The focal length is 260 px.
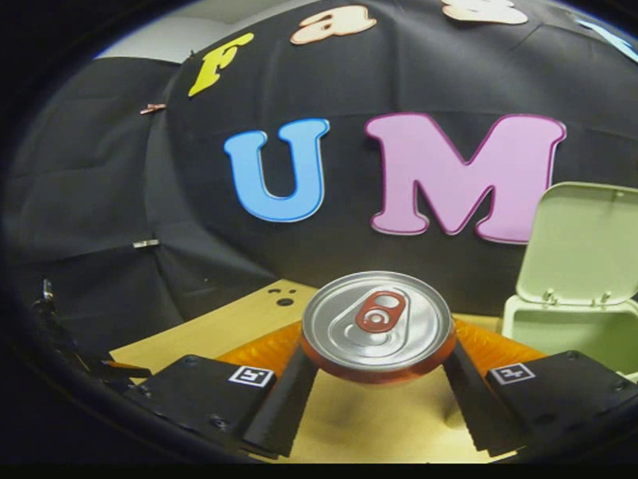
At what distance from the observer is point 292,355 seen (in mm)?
103

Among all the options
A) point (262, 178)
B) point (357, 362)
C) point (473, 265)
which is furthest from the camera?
point (262, 178)

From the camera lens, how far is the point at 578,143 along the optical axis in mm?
214

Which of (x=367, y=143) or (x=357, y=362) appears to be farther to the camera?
(x=367, y=143)

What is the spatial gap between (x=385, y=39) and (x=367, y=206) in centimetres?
42.2

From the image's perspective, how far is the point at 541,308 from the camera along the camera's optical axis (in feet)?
0.685

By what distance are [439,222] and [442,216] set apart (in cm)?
1.9

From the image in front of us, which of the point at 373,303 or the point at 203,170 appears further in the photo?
the point at 203,170

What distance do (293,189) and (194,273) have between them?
0.675m

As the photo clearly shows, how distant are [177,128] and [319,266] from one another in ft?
2.192

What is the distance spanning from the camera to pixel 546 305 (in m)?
0.208

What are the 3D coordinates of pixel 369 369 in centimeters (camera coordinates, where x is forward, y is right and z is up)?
(7.9, 1.6, -5.4)

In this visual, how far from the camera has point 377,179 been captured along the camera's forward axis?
0.478 metres

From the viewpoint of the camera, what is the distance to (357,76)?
40.0cm

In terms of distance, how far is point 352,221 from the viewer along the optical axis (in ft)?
1.876

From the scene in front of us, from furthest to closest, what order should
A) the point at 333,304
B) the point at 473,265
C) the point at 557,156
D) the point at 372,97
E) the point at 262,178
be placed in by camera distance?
the point at 262,178
the point at 473,265
the point at 372,97
the point at 557,156
the point at 333,304

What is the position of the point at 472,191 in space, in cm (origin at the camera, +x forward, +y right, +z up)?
(38.0, 27.3, 9.8)

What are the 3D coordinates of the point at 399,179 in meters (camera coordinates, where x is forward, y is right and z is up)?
(0.450, 0.151, 0.131)

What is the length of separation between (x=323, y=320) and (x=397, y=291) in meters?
0.034

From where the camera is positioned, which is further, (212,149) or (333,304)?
(212,149)

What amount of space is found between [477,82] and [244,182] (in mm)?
581

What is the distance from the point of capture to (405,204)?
471mm

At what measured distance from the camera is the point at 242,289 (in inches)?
41.03
